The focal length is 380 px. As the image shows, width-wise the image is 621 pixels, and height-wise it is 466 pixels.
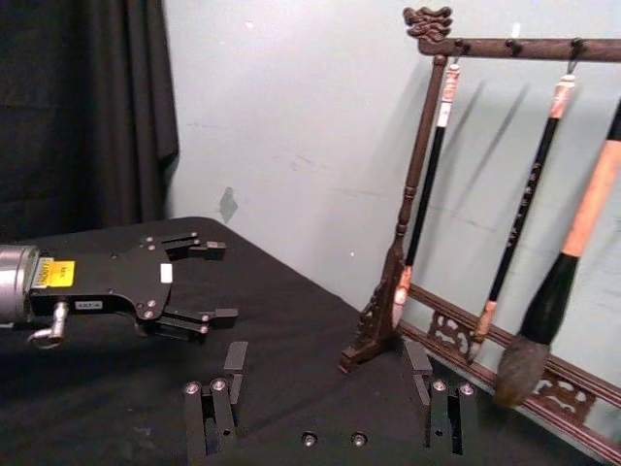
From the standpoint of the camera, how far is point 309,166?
1.905 feet

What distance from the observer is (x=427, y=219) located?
44.0 centimetres

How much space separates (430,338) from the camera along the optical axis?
393mm

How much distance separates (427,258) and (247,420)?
261 mm

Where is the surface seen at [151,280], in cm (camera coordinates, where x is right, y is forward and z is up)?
(-12.5, 30.4, -3.7)

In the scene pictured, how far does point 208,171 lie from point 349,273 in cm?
42.7

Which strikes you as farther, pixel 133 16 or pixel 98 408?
pixel 133 16

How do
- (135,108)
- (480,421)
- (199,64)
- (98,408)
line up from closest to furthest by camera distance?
(98,408) → (480,421) → (199,64) → (135,108)

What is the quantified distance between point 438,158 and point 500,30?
0.14 meters

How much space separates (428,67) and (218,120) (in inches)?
18.13

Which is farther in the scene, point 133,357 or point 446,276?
point 446,276

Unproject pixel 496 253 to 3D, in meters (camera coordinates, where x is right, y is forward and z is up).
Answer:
(0.191, 0.387, -0.021)

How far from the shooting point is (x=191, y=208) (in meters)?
0.91

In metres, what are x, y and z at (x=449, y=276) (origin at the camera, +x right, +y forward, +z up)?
(0.160, 0.430, -0.048)

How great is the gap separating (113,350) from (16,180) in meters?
0.59

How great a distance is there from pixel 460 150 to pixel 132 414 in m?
0.41

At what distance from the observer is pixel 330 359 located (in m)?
0.44

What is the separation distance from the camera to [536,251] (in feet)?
1.18

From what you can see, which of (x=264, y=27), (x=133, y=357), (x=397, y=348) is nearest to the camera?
(x=133, y=357)

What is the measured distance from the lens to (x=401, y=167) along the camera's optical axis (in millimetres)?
460

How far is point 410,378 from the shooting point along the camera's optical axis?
0.15 meters

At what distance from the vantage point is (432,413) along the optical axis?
0.13 m
